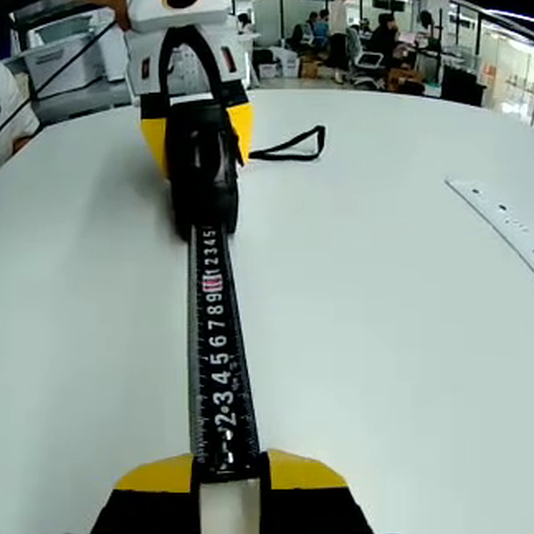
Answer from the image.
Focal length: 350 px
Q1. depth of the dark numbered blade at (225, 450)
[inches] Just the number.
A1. 4.7

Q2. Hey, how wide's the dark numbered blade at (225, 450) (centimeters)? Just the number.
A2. 2.3

